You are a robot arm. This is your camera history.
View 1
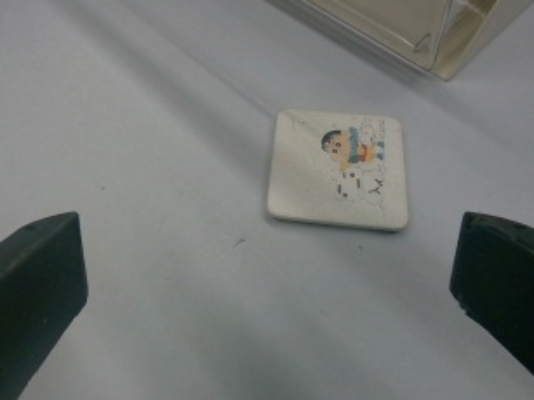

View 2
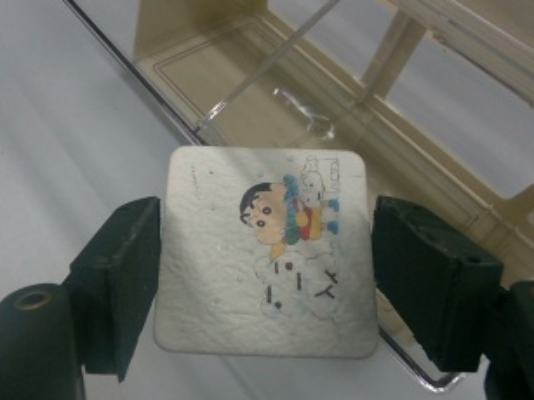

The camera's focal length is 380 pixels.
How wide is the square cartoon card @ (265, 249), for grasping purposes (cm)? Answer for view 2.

4.9cm.

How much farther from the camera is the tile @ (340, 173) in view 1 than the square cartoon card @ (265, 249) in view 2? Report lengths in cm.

7.8cm.

